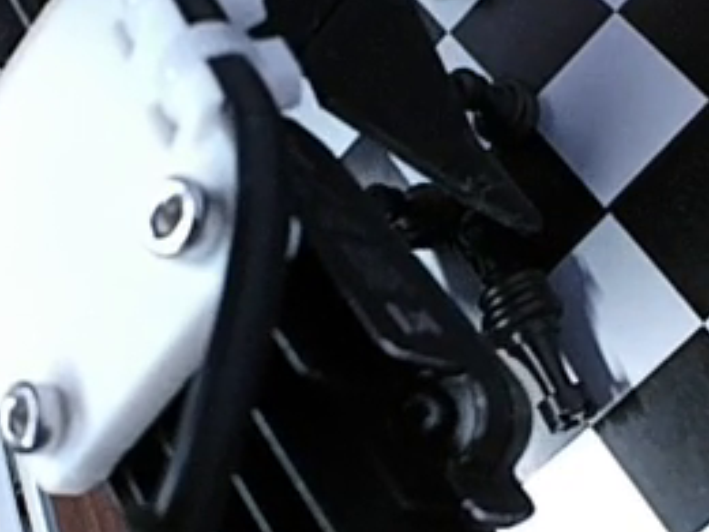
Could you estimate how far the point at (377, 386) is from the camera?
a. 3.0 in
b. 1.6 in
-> a
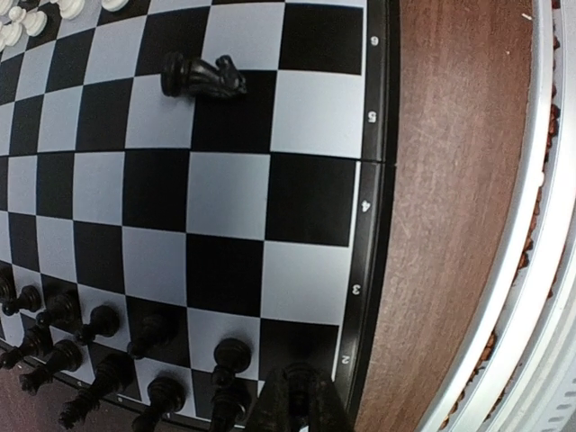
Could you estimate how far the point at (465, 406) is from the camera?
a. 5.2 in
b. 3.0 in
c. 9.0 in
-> a
